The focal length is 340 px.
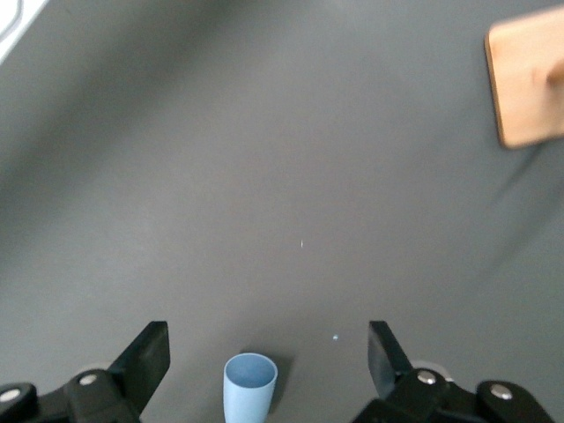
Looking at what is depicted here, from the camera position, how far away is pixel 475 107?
47.7cm

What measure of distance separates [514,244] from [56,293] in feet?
2.353

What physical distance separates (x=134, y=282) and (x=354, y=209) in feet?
1.188

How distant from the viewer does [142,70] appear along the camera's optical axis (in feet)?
1.597

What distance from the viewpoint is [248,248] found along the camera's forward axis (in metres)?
0.522

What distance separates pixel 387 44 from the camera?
469 mm

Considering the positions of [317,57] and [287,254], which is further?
[287,254]

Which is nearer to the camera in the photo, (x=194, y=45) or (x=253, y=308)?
(x=194, y=45)

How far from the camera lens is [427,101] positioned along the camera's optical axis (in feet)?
1.570

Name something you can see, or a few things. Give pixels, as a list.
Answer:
- cup [250, 388]

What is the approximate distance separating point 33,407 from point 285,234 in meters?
0.426

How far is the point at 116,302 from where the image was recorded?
0.544 m

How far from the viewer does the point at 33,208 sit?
20.65 inches

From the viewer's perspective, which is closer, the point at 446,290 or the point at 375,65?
the point at 375,65

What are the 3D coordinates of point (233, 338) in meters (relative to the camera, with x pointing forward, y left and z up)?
(0.546, 0.081, -0.202)

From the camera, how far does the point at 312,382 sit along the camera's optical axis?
21.76 inches

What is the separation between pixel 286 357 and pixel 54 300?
388 mm

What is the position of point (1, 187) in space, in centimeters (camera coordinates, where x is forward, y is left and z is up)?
(52.1, 43.6, 3.9)
